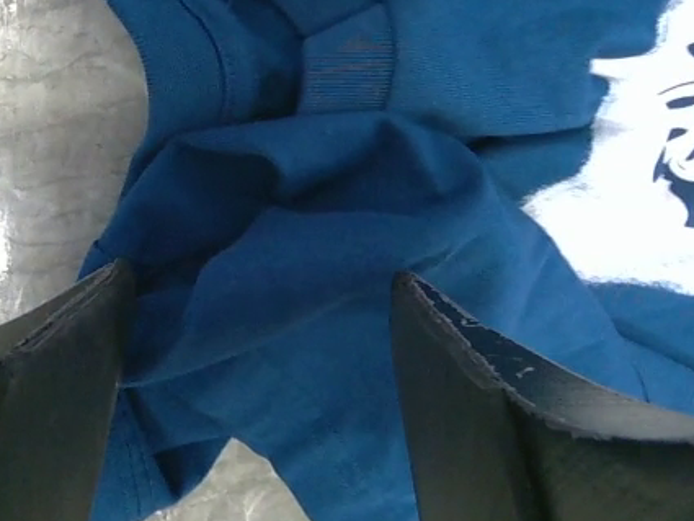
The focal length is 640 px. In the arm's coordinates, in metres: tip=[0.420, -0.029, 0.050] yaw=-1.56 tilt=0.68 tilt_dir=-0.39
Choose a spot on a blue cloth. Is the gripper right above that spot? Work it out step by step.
Blue cloth: pixel (369, 2)
Where the gripper would land: (259, 282)
Offset right in the image ≈ 0.034 m
Offset up in the image ≈ 0.064 m
Image right, in the arm's axes = (cos(yaw), sin(yaw)) = (cos(-1.56), sin(-1.56)) = (0.011, -1.000)
Image up, in the arm's axes = (-sin(yaw), cos(yaw)) = (1.000, 0.011)
Move = offset right × image right + offset up × image up = 0.034 × (0.011, -1.000) + 0.064 × (1.000, 0.011) = (0.064, -0.033) m
Goal = tip + move = (0.420, -0.029) + (0.064, -0.033) = (0.484, -0.062) m
Distance to move = √(0.064² + (-0.033)²) = 0.072 m
Lined up (within 0.02 m)? 0.072 ≥ 0.02, so no
